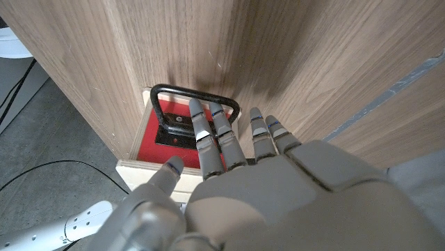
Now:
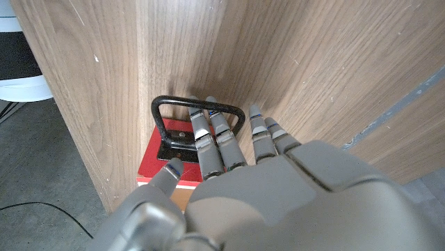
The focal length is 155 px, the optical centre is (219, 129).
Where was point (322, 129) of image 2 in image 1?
[394, 31]
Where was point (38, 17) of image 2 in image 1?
out of view
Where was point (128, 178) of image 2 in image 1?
[133, 131]
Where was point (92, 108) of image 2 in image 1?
[53, 29]
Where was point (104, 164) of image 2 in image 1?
[102, 114]
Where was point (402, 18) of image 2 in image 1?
out of view
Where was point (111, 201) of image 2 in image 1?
[126, 157]
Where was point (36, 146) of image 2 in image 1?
[66, 115]
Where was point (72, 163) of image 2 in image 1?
hidden
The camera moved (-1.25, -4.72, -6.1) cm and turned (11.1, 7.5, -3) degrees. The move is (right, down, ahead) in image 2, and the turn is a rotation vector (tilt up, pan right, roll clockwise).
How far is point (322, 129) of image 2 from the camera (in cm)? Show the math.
In image 1: (394, 31)
Lens distortion: small, but non-square pixels can throw off triangulation
Depth by eye ≈ 25.1 cm
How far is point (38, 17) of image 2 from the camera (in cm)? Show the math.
In image 1: out of view, so can't triangulate
Depth by eye ≈ 14.4 cm
